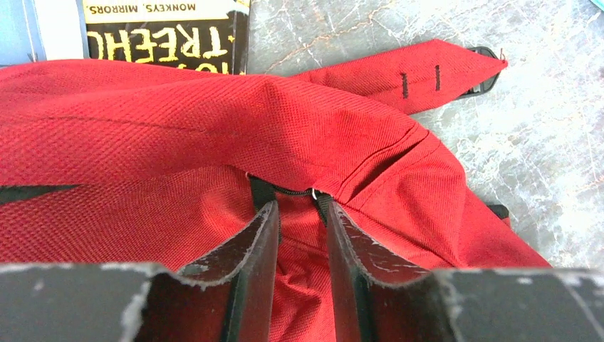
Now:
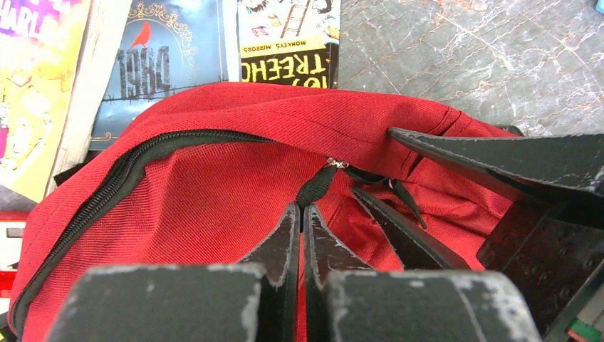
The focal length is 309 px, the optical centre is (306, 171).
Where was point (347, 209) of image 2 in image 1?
hidden
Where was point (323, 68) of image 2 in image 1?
[223, 50]
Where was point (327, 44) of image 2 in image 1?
[230, 13]
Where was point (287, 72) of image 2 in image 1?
[166, 52]
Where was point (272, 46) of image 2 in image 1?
[140, 8]
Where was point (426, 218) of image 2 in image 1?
hidden
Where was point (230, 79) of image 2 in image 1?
[50, 60]
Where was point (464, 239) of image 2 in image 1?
hidden
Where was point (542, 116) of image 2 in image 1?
[513, 131]
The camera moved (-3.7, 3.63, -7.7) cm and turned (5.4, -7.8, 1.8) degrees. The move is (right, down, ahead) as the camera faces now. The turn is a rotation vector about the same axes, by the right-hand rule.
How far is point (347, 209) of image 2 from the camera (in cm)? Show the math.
Match in image 1: hidden, so can't triangulate
Depth by eye ≈ 23.3 cm
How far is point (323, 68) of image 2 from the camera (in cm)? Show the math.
Match in image 1: (223, 50)
Lens distortion: small
Corrected for the turn = (223, 50) rotated by (-5.4, 7.8, -1.8) degrees = (266, 87)
Parallax in x = 266 − 323 = -57 px
Pixels from centre = 266 − 306 = -40 px
Depth = (focal length × move right − pixels from centre × move ahead) ÷ parallax = (309 × (-3.7) − (-40) × (-7.7)) ÷ (-57) = (-1143.3 − 308) ÷ (-57) = -1451.3 ÷ (-57) = 25.5 cm
